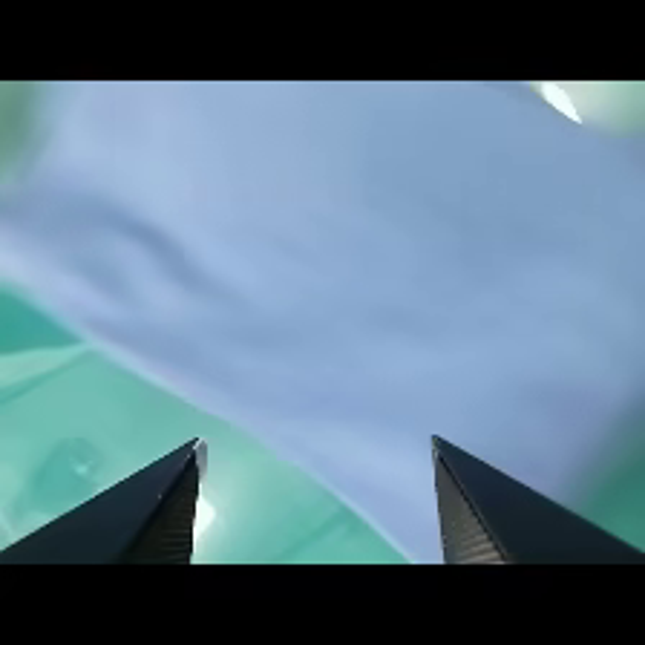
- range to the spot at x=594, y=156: 24.6 cm
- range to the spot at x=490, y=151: 26.6 cm
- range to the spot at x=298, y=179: 31.3 cm
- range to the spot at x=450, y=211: 27.8 cm
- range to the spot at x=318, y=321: 31.7 cm
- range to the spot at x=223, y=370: 35.1 cm
